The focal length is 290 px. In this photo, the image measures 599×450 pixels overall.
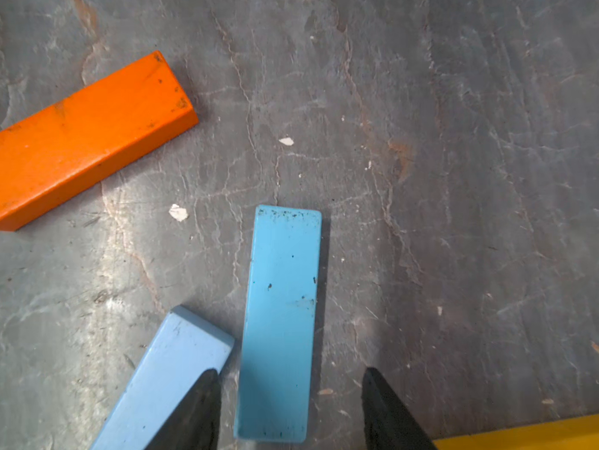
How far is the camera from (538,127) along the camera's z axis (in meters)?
0.164

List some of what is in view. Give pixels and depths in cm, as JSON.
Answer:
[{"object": "bright blue block", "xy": [281, 318], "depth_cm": 11.7}, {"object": "light blue block", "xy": [159, 393], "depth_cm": 10.7}, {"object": "orange block", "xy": [70, 140], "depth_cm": 11.1}]

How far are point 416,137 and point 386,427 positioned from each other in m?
0.126

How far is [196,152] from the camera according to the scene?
0.437ft

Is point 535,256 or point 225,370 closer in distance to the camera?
point 225,370

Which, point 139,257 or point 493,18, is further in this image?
point 493,18

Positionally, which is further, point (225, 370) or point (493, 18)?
point (493, 18)

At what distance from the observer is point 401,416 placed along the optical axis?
0.072 metres

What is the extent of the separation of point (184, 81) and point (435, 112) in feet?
0.421

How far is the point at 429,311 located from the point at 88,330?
0.154m

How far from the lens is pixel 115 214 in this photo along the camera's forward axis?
0.125 meters

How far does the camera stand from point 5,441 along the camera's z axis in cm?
10.9

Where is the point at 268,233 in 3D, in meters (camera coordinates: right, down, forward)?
(-0.013, 0.003, 0.119)

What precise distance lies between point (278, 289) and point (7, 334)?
4.42 inches

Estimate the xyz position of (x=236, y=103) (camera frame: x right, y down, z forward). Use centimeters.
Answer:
(-3.1, -5.5, 13.9)

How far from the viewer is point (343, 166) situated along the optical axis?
0.144 metres

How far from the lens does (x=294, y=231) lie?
12.2 cm

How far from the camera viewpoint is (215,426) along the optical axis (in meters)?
0.091
